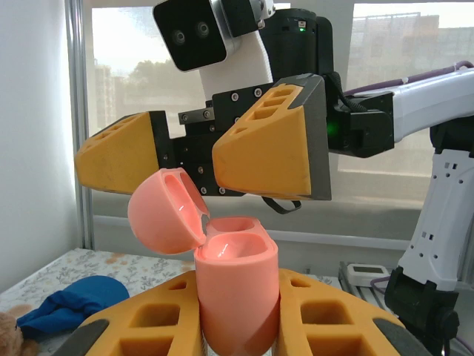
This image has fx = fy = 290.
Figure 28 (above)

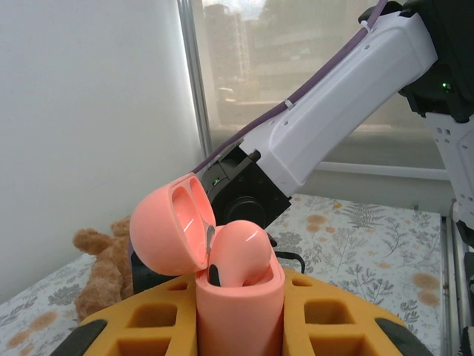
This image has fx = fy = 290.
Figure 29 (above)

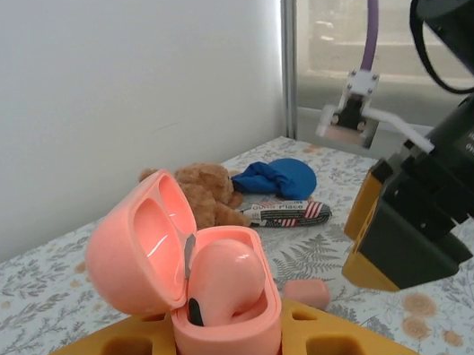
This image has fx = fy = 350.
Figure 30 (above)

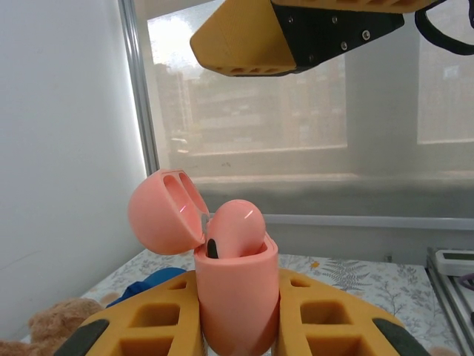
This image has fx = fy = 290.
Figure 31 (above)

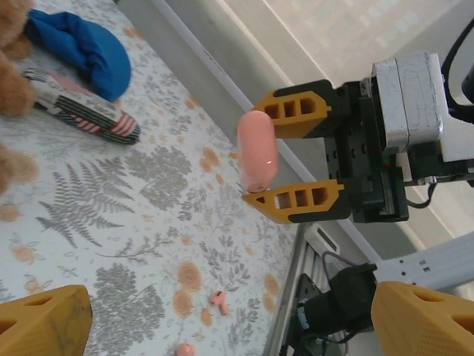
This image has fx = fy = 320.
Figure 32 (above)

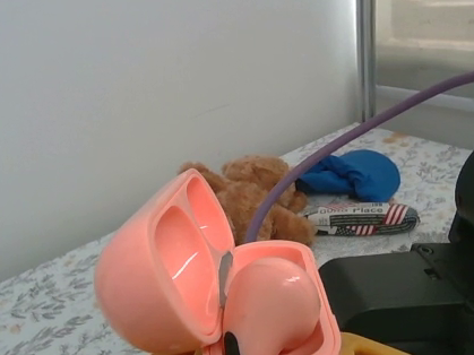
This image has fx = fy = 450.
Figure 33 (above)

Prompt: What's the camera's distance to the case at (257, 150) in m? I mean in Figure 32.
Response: 0.187 m.

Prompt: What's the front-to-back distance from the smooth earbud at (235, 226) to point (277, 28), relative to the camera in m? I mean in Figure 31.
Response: 0.100 m.

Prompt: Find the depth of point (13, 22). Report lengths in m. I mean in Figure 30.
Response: 0.564 m.

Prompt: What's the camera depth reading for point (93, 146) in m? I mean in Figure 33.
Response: 0.727 m.

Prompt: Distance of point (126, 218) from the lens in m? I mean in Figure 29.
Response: 0.641 m.

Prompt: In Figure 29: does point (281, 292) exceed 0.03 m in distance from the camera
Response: Yes.

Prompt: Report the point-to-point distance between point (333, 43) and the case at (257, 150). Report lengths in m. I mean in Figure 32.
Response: 0.649 m.

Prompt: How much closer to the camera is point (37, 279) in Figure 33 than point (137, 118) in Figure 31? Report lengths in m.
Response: 0.201 m.

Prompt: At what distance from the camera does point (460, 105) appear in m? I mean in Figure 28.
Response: 0.337 m.

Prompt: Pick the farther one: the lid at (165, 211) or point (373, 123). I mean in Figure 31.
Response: Point (373, 123).

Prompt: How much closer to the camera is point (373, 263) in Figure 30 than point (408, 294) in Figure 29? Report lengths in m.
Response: 0.237 m.

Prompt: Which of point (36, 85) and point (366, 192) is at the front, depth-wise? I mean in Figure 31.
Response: Point (36, 85).

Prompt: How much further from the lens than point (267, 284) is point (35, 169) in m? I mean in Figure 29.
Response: 0.561 m.

